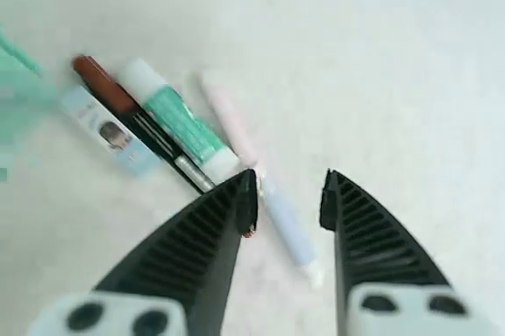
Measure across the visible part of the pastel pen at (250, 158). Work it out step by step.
Physical span ≈ 14.6 cm
Edge pixels: (204, 74), (320, 285)
Span in pixels = √((320 − 204)² + (285 − 74)²) = 241 px
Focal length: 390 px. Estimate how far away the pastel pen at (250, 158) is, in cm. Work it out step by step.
Distance from the camera = focal length × physical span / span in pixels = 390 × 14.6 / 241 = 23.6 cm
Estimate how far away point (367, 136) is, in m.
0.25
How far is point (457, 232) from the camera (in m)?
0.25
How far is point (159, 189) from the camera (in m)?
0.23
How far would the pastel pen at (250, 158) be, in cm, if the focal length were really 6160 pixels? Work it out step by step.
Distance from the camera = focal length × physical span / span in pixels = 6160 × 14.6 / 241 = 373.2 cm
